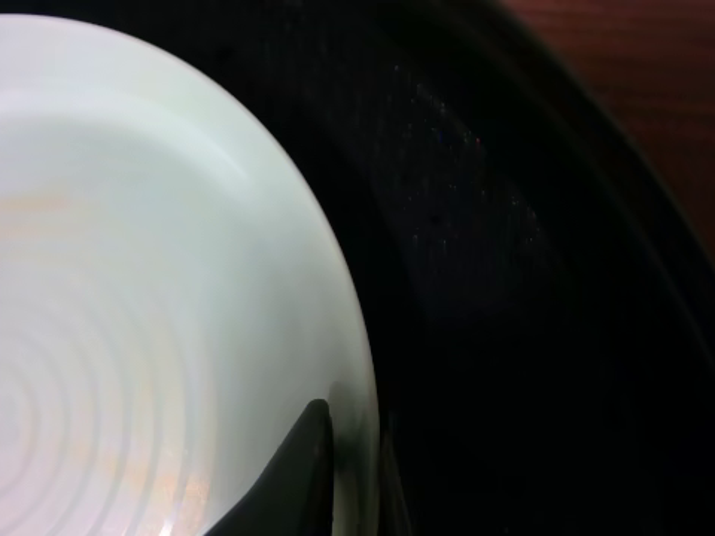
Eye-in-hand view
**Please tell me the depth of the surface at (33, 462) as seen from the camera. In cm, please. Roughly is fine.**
~10 cm

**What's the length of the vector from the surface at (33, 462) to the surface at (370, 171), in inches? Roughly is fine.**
~4 in

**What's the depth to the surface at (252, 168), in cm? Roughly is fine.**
~10 cm

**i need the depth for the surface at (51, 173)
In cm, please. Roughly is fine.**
~11 cm

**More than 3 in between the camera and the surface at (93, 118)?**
Yes

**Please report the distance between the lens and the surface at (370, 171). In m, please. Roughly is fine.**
~0.11 m

